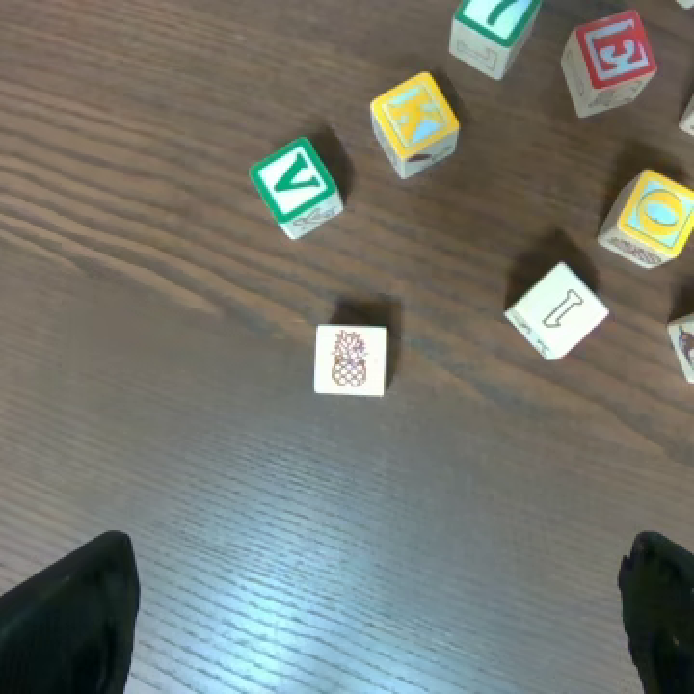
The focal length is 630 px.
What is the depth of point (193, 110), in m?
0.311
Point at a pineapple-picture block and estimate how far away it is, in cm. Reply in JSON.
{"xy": [351, 346], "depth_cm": 27.0}
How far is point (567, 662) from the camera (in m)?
0.289
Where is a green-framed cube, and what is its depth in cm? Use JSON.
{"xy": [290, 176], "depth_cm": 27.5}
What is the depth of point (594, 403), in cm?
29.4
